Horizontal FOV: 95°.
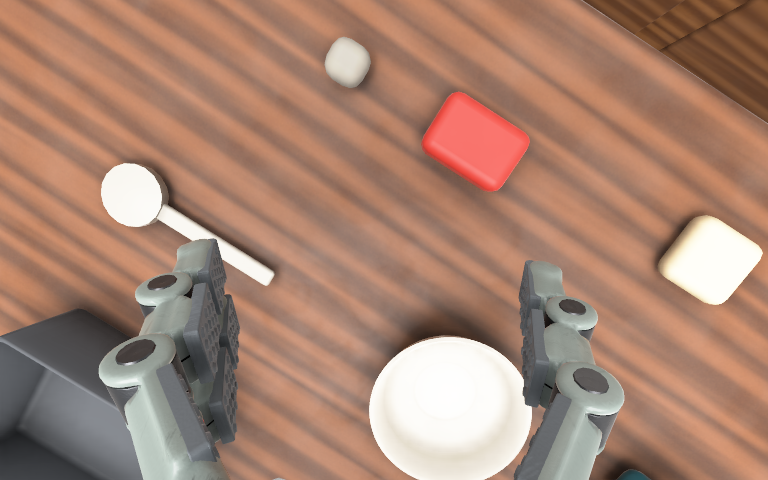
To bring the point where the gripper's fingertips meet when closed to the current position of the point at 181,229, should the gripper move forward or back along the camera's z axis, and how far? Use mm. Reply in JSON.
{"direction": "forward", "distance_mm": 115}

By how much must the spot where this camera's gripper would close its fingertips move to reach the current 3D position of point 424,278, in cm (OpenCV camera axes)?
(3.4, 1.1, 12.0)

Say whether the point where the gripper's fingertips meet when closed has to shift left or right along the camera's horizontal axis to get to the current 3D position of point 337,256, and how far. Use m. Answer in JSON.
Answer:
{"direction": "left", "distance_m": 0.032}

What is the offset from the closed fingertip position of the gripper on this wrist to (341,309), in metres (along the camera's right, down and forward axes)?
(-0.029, 0.036, 0.127)

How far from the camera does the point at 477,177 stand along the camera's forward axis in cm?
22.9

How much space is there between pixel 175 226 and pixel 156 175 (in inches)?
1.53

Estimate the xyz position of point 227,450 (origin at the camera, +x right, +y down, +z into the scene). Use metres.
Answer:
(-0.131, 0.176, 0.294)

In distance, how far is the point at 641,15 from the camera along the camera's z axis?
1.454 ft

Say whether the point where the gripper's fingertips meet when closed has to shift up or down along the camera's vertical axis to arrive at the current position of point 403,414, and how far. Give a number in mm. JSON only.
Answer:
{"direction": "down", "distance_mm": 115}

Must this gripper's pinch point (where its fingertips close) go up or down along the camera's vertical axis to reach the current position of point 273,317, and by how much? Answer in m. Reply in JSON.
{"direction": "down", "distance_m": 0.043}

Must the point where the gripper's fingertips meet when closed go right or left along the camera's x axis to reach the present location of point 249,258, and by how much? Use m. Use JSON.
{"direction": "left", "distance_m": 0.096}

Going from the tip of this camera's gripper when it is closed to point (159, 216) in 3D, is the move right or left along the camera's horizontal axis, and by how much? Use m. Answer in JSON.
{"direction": "left", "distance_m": 0.162}

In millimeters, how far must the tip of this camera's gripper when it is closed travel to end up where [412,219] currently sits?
121

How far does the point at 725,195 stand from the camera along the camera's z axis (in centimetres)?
24.5

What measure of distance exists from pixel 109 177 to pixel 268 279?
13.5 centimetres

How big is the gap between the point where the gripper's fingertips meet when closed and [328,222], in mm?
128

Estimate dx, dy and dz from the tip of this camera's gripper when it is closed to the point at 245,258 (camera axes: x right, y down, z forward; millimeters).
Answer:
(-99, -4, 115)

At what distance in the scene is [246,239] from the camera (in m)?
0.268

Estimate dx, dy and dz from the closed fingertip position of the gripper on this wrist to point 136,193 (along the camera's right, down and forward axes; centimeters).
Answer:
(-17.4, -5.1, 10.8)
